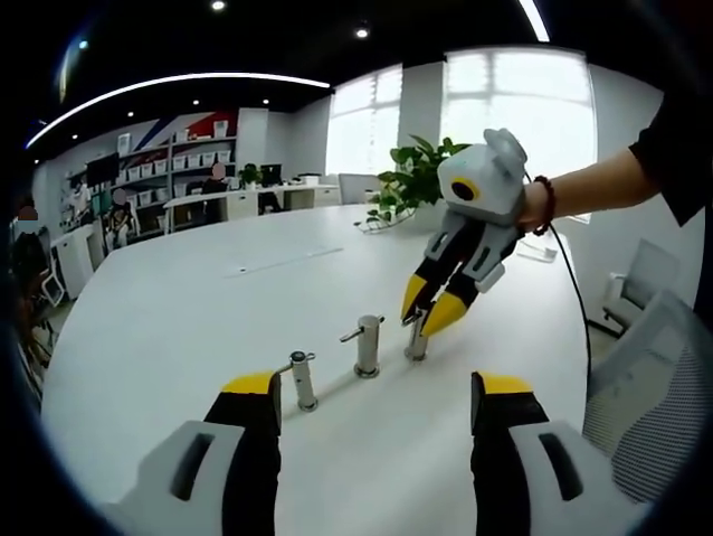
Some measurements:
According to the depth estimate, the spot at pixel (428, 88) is two hundred thirty-two centimetres from the camera.
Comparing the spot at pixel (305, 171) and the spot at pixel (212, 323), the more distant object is the spot at pixel (305, 171).
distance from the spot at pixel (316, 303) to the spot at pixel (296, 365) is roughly twenty centimetres
